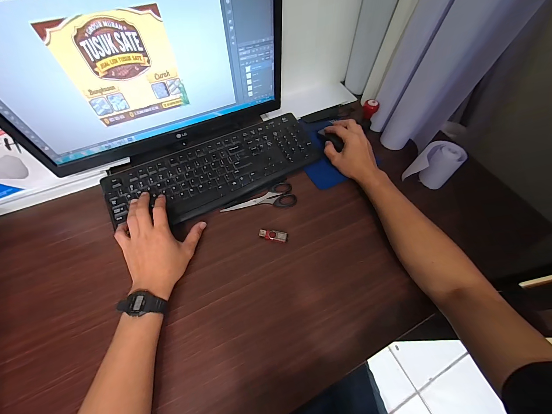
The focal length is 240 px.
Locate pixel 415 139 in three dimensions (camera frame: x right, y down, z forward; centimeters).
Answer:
(33.6, -16.2, 56.5)

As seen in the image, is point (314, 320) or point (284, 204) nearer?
point (314, 320)

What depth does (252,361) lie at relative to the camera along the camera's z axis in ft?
1.160

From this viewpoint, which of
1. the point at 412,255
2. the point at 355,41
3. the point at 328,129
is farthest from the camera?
the point at 355,41

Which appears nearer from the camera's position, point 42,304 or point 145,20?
point 145,20

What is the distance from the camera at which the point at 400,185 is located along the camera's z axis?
0.547 metres

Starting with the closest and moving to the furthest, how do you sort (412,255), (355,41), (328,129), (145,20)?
(145,20), (412,255), (328,129), (355,41)

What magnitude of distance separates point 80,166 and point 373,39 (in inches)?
26.98

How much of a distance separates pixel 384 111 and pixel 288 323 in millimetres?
520

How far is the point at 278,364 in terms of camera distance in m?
0.355

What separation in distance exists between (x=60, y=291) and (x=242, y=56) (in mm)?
509

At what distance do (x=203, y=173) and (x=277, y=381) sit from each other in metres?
0.391

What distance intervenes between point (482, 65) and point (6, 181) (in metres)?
0.829

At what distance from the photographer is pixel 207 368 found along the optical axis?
1.127ft

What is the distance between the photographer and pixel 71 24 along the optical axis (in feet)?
0.940

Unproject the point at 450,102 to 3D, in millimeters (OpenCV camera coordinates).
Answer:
(338, -201, 455)

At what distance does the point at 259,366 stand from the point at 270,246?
7.33 inches

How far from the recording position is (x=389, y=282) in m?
0.424

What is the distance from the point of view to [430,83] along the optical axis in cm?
45.2

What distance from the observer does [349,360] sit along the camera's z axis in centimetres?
36.9

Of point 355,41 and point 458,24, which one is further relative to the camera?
point 355,41

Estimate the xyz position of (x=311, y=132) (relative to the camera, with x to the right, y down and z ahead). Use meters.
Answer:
(0.086, -0.181, 0.575)

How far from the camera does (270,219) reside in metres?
0.467
